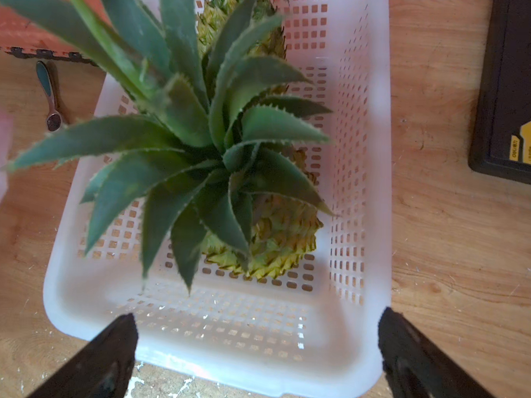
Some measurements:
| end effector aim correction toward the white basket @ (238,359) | left 1.5 cm; down 8.8 cm |
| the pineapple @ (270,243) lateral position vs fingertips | right 0.5 cm |
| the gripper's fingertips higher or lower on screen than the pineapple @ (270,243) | lower |
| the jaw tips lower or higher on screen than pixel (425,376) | higher |
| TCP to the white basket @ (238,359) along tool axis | 4.2 cm |
